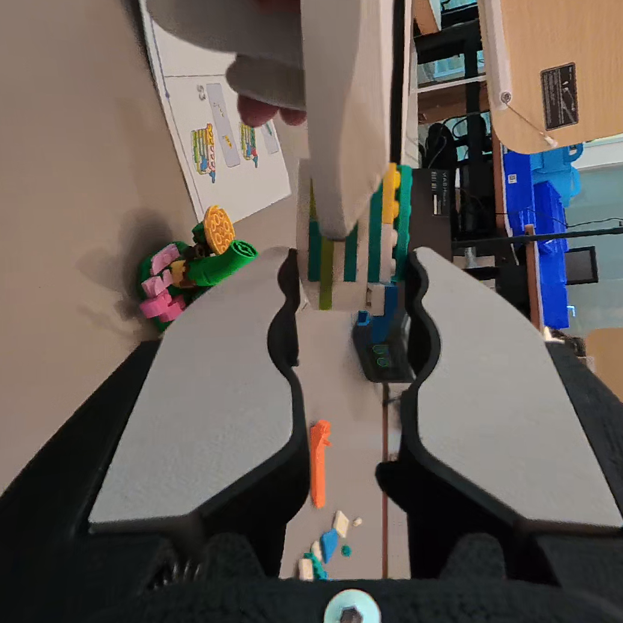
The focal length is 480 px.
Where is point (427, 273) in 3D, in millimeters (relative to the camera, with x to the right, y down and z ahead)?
(28, -9, 111)

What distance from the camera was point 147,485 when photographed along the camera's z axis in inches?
2.81

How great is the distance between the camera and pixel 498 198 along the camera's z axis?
176.0cm

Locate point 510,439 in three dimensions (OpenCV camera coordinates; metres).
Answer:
(0.031, 0.019, 0.072)

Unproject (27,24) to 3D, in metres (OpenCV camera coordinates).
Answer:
(-0.121, -0.125, 0.216)

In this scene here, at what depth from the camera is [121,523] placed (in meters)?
0.07

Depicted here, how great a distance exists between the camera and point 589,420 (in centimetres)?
7.4

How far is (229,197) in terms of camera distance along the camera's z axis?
33.8cm

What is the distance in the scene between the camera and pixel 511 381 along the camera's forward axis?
8.2cm

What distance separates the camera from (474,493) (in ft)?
0.22

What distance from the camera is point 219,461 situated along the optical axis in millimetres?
74

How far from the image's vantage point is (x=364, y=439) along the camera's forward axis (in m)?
0.53
